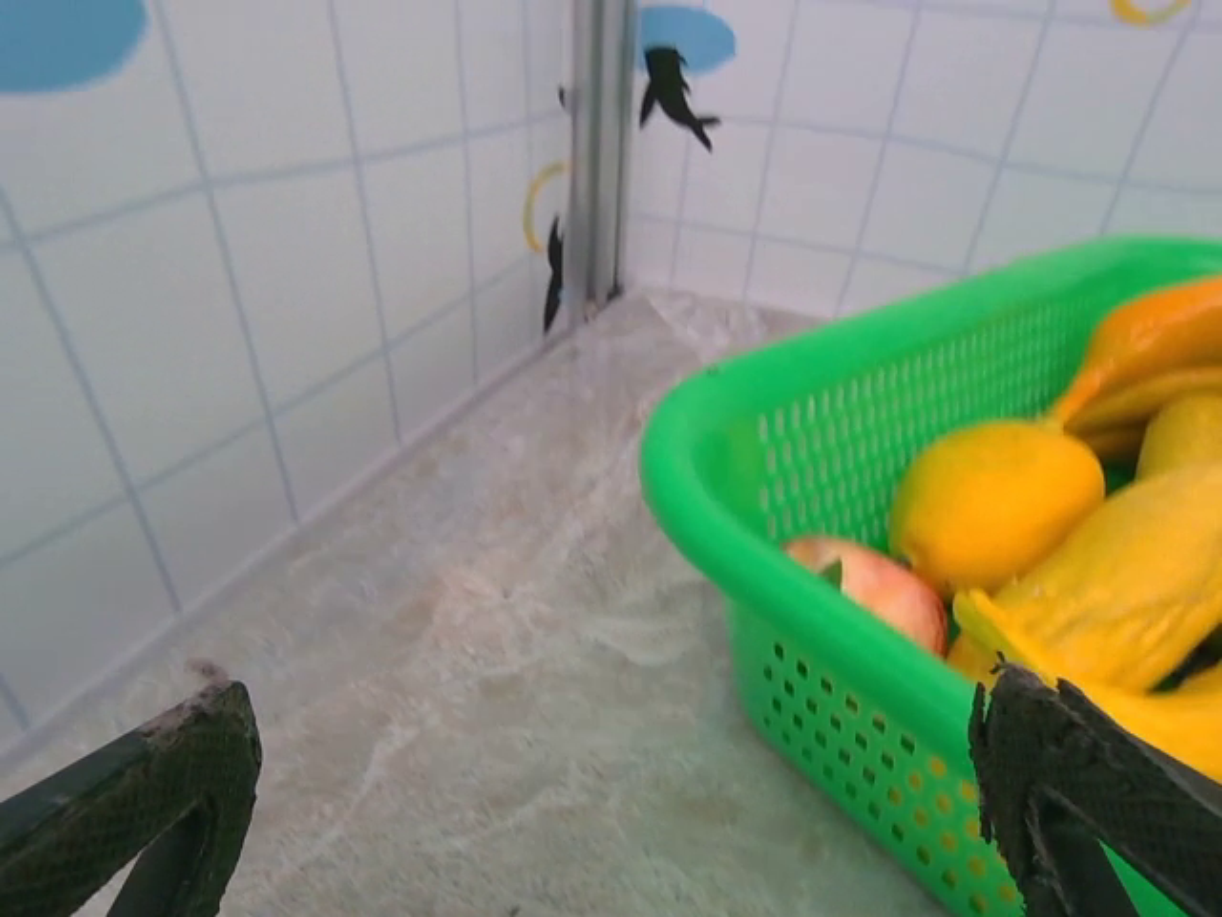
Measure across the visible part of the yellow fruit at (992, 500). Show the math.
True span ≈ 5.5 cm
Edge pixels: (939, 440), (1041, 555)
Apparent span = √((1041 − 939)² + (555 − 440)²) = 154 px
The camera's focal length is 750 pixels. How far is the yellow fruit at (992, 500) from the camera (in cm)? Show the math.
Distance from the camera = focal length × true span ÷ apparent span = 750 × 5.5 ÷ 154 = 26.8 cm
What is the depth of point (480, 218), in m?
0.462
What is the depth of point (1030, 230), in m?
0.477
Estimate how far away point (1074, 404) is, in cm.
31.2
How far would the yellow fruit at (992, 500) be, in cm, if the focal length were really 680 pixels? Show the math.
Distance from the camera = focal length × true span ÷ apparent span = 680 × 5.5 ÷ 154 = 24.3 cm
